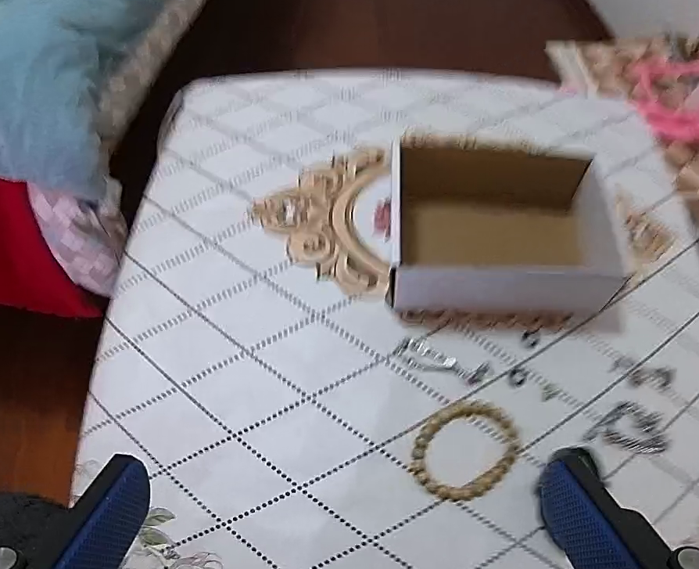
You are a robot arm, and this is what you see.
Q: Compare the depth of the point at (576,26) and the point at (538,193). Which is farther? Tell me briefly.
A: Farther: the point at (576,26)
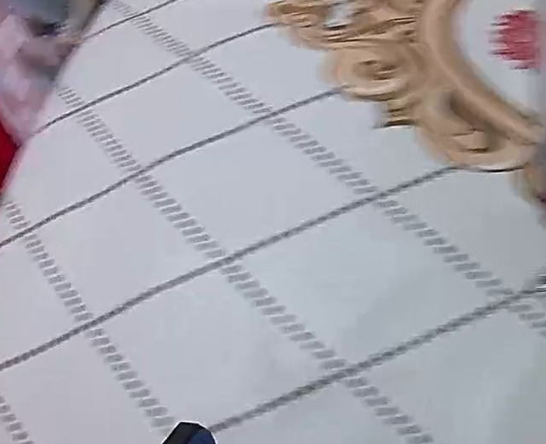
Q: Compare the depth of the point at (392,261) and the point at (468,378). Which is farther? Tell me briefly.
A: Farther: the point at (392,261)
